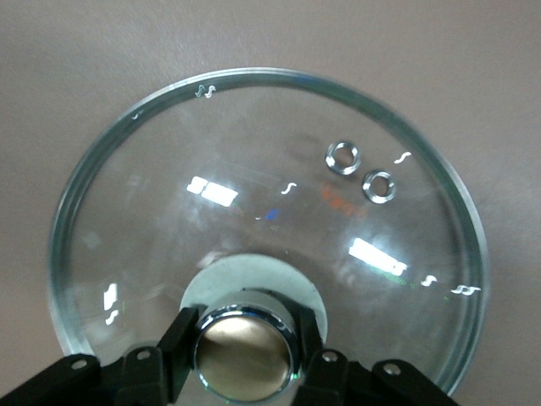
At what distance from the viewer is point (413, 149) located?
0.572ft

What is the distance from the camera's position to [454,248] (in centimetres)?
18.1

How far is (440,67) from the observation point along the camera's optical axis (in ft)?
0.558

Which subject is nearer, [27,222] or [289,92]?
[289,92]

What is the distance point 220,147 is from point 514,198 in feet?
0.515

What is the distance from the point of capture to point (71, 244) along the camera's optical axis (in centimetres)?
19.2

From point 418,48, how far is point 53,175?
0.670 ft

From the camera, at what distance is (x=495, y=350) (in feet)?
0.637

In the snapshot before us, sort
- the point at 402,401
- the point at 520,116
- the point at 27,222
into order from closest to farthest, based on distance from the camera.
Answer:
the point at 402,401 < the point at 520,116 < the point at 27,222

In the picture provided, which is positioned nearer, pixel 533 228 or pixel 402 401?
pixel 402 401

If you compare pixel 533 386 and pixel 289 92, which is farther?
pixel 533 386

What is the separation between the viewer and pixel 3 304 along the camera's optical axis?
0.204 m

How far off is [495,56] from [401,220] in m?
0.092

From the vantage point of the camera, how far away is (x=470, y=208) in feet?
0.582

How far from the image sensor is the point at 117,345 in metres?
0.201

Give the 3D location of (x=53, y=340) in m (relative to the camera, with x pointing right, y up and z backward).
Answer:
(-0.134, -0.085, -0.206)

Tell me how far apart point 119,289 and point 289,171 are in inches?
4.64

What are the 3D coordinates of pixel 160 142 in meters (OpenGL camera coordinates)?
(-0.058, 0.032, -0.179)

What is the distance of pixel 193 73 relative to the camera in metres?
0.176

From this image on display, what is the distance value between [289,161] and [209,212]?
50 millimetres

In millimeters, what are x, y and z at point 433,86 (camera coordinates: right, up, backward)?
(82, 58, -172)

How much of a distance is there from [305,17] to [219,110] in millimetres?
62

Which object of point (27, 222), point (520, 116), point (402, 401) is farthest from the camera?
point (27, 222)
